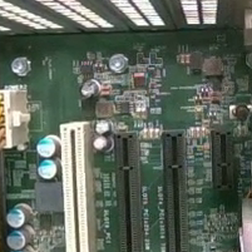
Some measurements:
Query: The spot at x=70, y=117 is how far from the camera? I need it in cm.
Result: About 22.1 cm
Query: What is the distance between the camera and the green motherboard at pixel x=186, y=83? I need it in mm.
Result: About 213 mm
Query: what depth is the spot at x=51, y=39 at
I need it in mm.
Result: About 221 mm
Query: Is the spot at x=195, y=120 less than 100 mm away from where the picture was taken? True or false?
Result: False
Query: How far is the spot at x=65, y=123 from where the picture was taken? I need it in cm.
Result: About 22.2 cm
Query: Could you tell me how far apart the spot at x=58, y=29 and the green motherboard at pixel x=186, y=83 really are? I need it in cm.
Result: About 5.7 cm
